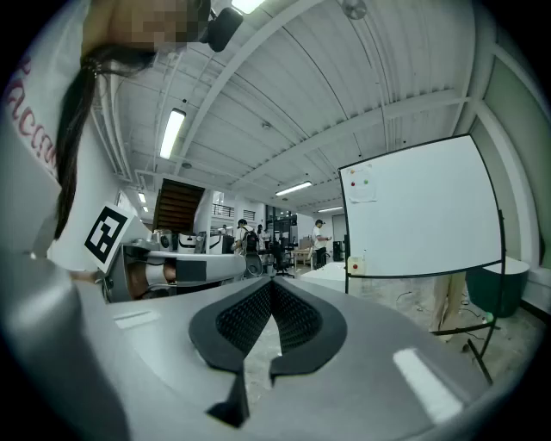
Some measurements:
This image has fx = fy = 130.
Depth reading at point <250, 192>?
Answer:
3.72 meters
how far apart point <250, 192> and point <296, 242>
Answer:
2.20 meters
Please report the distance between the lens and point <296, 242>.
Answer:
4.27 meters
Point <300, 106> is how far from the camera?
Answer:
1.37 meters
In terms of distance from the camera, does point <183, 250> exceed point <369, 142>? Write 1 for yes and 0 for no.
Answer:
1
Which is farther from the spot the photo was taken from, point <266, 109> or point <245, 154>?
Answer:
point <245, 154>
